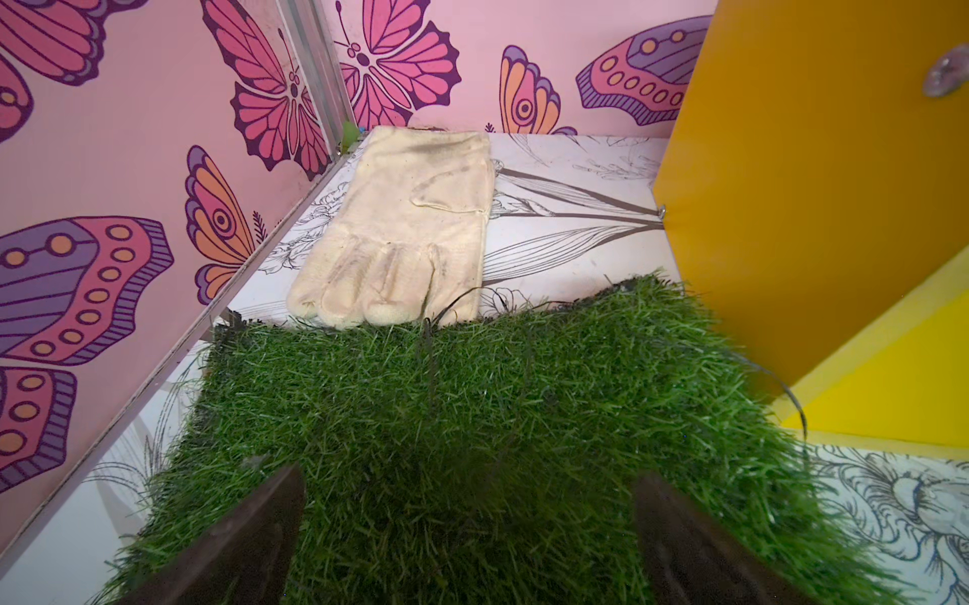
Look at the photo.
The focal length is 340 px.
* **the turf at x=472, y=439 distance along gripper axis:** 4.6 centimetres.
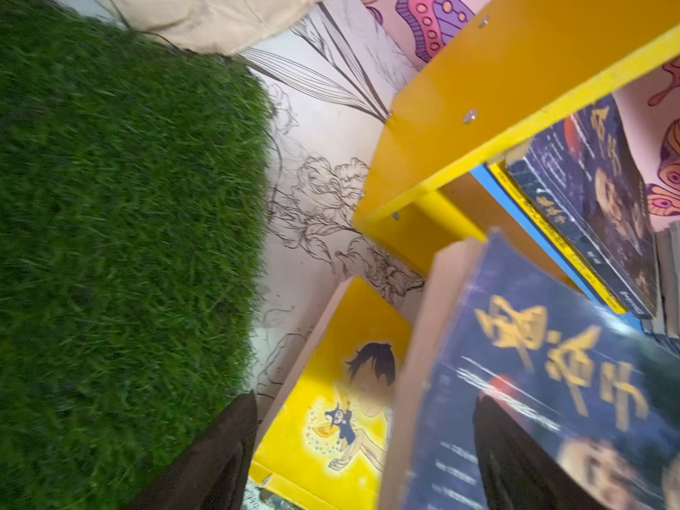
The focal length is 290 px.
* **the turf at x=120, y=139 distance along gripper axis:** 12.2 centimetres.
